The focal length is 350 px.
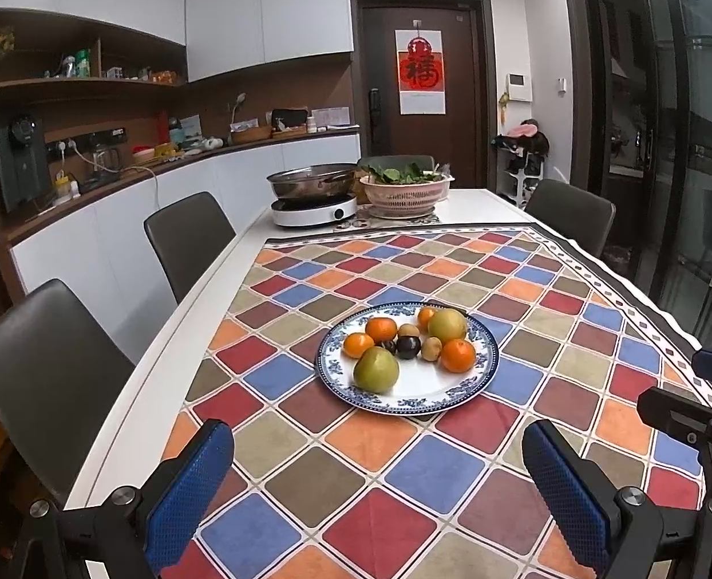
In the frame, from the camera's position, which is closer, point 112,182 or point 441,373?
point 441,373

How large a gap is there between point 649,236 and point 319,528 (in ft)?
6.112

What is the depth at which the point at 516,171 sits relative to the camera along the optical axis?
2078mm

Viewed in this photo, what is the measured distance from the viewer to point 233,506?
25.2cm

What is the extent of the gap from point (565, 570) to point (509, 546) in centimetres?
5.2

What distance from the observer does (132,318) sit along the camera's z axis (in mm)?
1093

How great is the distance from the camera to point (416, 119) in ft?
7.564

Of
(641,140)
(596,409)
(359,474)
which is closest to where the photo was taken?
(359,474)

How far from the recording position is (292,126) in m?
2.063

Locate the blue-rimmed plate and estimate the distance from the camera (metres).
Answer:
(416, 400), 0.340 metres

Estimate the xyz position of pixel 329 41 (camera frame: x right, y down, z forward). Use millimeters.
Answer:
(-174, -1426, 1653)

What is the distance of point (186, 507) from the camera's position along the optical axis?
0.239 feet

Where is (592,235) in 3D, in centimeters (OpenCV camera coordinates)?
(58.5, -15.1, 73.3)

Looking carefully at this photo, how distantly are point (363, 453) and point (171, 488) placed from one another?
257 millimetres

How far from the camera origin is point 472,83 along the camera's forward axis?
2.167 m

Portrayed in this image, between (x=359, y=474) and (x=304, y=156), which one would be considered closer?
(x=359, y=474)

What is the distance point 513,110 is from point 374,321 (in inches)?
93.12

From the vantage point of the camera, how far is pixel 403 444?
304mm

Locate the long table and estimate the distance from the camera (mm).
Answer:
(199, 300), 626 mm
